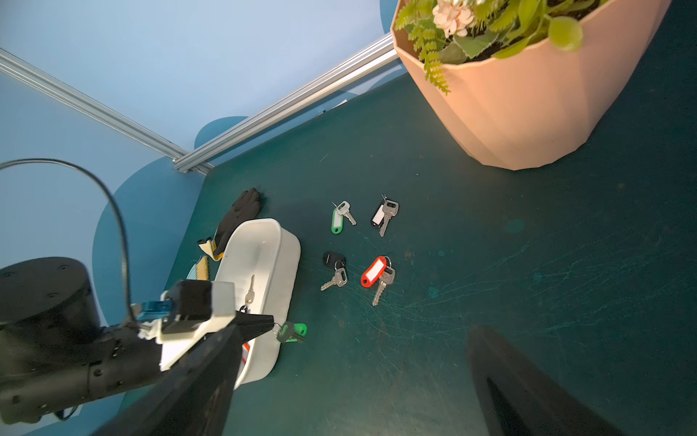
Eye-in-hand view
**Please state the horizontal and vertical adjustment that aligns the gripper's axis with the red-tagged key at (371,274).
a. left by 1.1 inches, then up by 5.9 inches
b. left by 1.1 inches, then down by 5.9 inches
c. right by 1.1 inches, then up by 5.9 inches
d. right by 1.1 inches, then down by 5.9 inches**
d.

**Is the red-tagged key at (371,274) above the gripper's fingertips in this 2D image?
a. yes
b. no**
a.

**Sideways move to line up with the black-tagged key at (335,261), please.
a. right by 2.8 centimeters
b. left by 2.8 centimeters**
b.

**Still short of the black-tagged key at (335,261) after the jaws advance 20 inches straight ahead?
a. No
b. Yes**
a.

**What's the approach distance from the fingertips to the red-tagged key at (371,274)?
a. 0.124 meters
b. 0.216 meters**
b.

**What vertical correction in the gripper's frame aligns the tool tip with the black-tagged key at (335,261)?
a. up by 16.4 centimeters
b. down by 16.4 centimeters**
b.

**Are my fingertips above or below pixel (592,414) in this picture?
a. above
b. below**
a.

